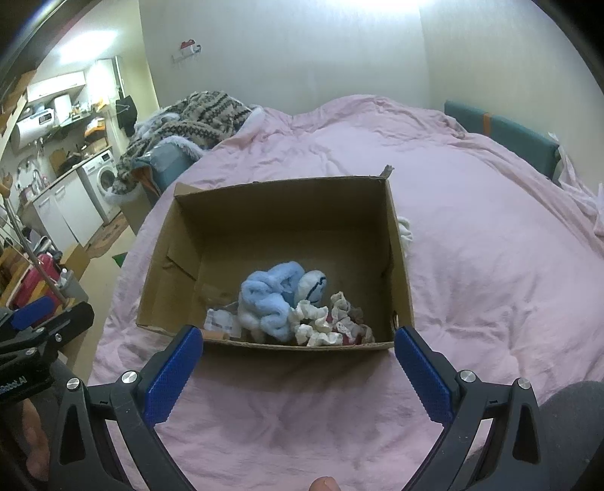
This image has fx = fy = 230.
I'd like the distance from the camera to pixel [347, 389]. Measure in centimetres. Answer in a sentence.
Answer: The depth of pixel [347, 389] is 21.3 centimeters.
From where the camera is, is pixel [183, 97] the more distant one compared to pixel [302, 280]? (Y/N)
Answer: Y
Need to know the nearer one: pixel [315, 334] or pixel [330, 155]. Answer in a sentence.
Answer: Checking pixel [315, 334] against pixel [330, 155], the one with less depth is pixel [315, 334].
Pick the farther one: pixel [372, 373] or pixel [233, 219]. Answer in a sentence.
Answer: Measured from the camera, the farther of pixel [372, 373] and pixel [233, 219] is pixel [233, 219].
